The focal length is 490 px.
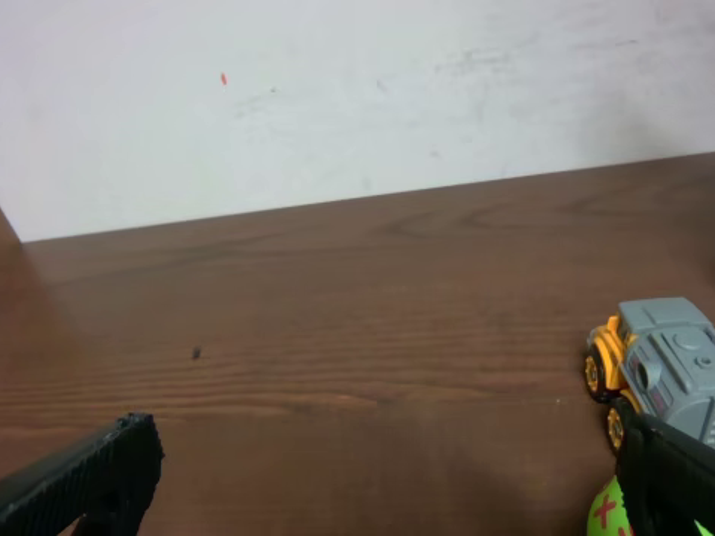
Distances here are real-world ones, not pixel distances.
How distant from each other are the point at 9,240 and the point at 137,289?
285mm

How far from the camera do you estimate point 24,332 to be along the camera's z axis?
47.9cm

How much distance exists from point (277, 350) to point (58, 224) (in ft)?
1.454

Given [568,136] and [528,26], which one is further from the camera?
[568,136]

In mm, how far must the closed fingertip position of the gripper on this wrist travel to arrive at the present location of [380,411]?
228

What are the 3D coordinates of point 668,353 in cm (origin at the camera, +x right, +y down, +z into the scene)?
(14.9, 4.1, 22.3)

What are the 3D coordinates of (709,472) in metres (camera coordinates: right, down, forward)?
(0.053, 0.031, 0.069)

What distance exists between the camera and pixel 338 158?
58.4 cm

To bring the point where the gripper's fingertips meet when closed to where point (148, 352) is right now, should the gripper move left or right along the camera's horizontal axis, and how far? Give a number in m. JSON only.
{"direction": "left", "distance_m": 0.180}

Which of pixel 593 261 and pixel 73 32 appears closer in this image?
pixel 593 261

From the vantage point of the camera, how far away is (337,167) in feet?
1.934

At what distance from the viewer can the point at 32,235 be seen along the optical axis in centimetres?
66.7

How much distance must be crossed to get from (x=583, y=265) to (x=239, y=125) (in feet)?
1.323

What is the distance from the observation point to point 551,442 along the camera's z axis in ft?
0.888

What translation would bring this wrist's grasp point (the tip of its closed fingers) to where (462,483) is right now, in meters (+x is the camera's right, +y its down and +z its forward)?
(0.054, 0.084, 0.166)

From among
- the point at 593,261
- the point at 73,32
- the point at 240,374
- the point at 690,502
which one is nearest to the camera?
the point at 690,502

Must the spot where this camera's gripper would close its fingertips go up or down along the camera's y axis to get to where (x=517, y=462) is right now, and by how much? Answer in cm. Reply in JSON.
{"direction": "down", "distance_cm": 7.5}

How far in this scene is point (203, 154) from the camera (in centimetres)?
59.0

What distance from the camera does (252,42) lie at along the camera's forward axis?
20.41 inches

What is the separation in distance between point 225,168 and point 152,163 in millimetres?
89

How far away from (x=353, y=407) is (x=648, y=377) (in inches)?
7.00

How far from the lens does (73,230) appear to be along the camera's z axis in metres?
0.658

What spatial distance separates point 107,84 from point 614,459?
0.599m

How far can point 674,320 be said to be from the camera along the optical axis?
24.0 centimetres

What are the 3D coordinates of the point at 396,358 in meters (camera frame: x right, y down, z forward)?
(0.029, 0.066, 0.355)

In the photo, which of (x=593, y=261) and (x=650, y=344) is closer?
(x=650, y=344)

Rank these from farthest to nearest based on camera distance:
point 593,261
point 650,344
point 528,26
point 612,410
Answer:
point 528,26
point 593,261
point 612,410
point 650,344
